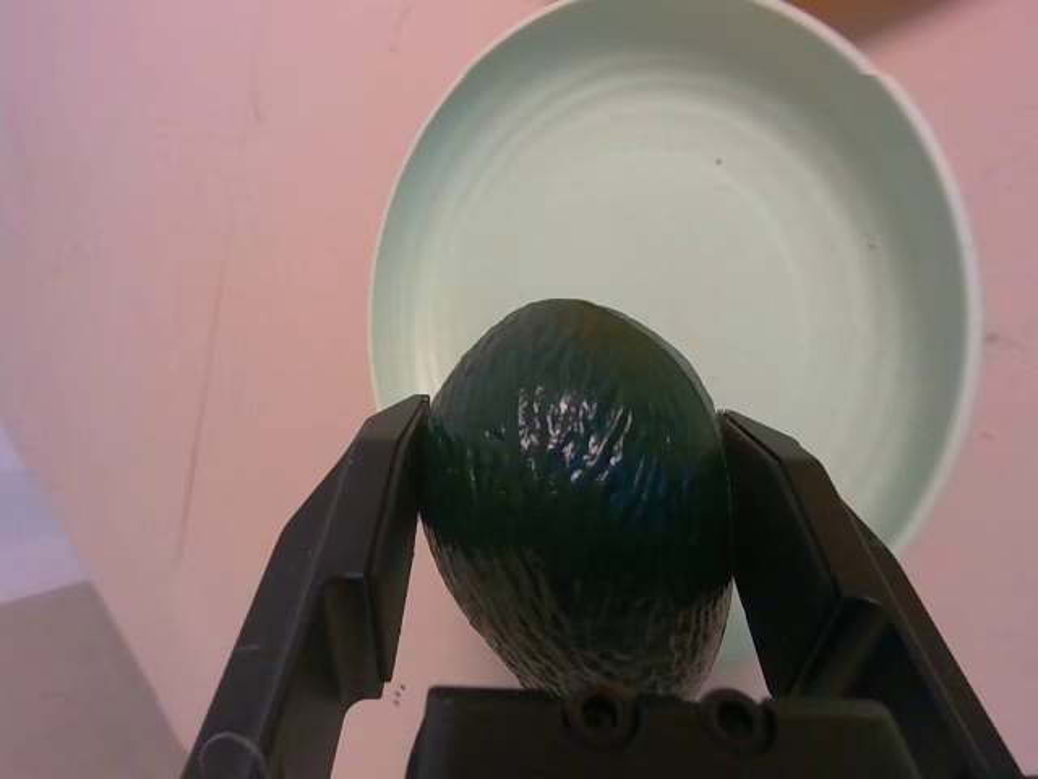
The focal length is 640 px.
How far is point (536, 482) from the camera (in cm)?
9.7
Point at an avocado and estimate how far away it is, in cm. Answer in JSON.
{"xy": [578, 502], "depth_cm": 9.5}
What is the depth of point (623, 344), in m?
0.104
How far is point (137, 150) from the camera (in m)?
0.415
